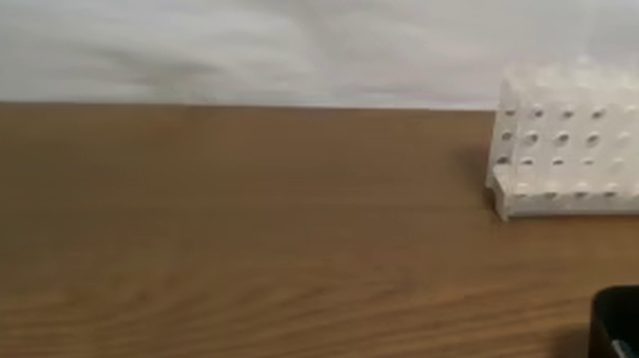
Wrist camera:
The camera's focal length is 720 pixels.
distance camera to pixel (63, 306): 15.9 inches
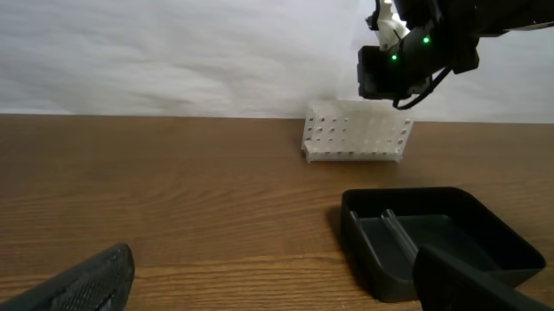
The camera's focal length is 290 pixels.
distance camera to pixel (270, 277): 11.5 inches
